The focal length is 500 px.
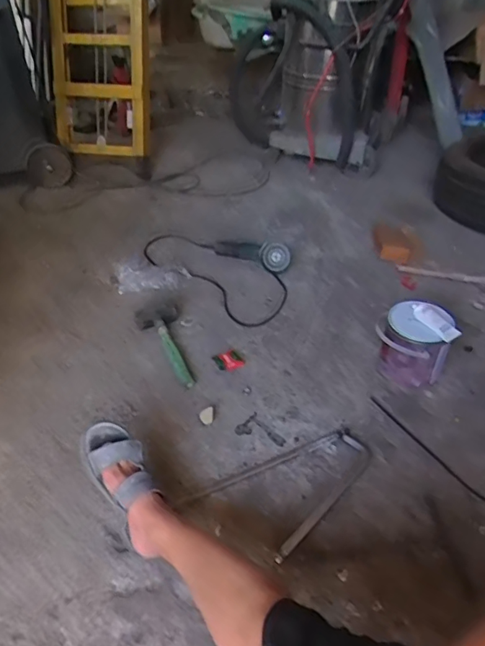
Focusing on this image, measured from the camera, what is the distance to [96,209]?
1841mm

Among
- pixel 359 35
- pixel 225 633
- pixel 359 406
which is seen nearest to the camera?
pixel 225 633

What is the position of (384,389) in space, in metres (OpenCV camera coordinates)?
(0.351, 0.163, 1.229)

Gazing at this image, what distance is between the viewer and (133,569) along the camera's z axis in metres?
0.897

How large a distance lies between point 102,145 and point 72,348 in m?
1.280

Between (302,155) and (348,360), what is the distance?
133.1 centimetres

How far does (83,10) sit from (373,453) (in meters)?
2.206

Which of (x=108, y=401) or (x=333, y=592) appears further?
(x=108, y=401)

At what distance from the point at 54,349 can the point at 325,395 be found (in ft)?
2.407

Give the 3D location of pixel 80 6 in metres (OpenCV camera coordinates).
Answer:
(-0.707, -1.381, 2.171)

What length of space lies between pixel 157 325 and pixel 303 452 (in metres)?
0.567

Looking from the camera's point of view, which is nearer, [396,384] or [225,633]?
[225,633]

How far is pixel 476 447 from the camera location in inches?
43.32

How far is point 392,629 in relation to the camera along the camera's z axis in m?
0.822

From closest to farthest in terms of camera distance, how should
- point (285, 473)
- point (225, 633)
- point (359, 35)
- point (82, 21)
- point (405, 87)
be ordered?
point (225, 633), point (285, 473), point (359, 35), point (82, 21), point (405, 87)

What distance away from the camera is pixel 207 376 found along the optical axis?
128.9cm

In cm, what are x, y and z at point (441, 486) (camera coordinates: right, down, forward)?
(40.8, 33.6, 102.3)

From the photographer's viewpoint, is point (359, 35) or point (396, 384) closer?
point (396, 384)

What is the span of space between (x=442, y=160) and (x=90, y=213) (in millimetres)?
1333

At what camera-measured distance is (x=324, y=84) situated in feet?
6.871

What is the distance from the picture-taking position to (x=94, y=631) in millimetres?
822

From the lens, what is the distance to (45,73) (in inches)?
84.31

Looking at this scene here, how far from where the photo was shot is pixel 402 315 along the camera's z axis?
118.7cm
